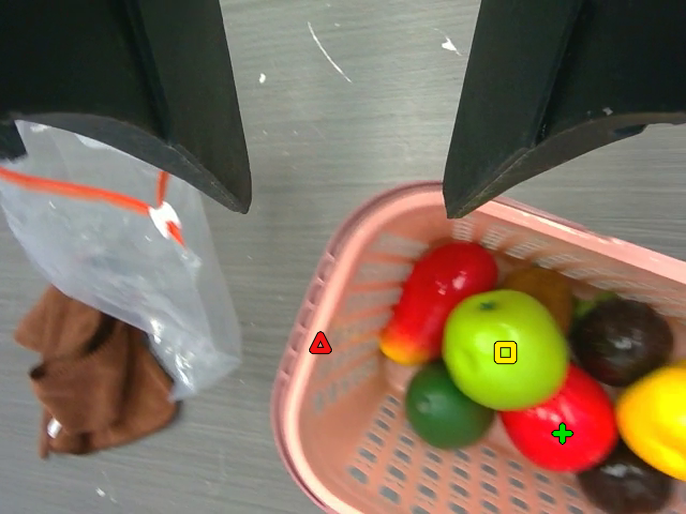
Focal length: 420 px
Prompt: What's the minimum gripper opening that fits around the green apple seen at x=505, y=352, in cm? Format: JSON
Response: {"value_cm": 7.5}

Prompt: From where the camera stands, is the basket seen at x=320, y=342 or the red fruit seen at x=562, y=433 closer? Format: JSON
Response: {"value": "basket"}

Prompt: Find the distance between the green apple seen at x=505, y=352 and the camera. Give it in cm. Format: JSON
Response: {"value_cm": 25.7}

